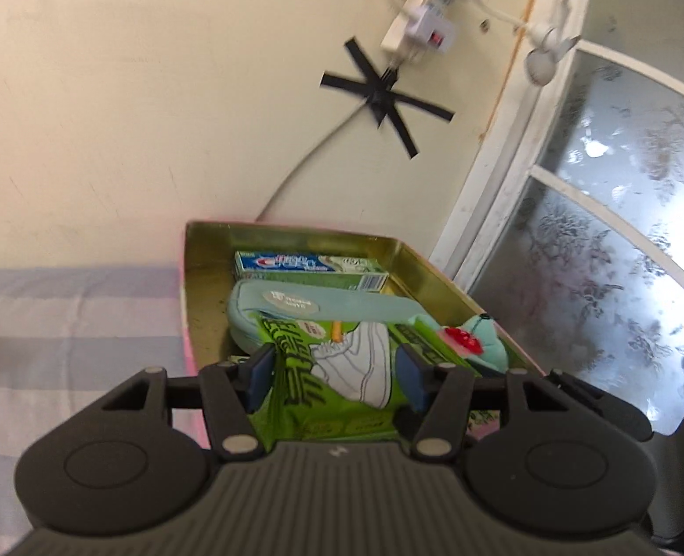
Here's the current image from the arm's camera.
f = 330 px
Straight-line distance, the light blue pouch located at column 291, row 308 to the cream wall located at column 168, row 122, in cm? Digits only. 22.4
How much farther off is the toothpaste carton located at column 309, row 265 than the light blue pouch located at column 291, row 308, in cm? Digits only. 10.4
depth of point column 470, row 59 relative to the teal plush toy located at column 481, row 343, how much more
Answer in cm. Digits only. 12.6
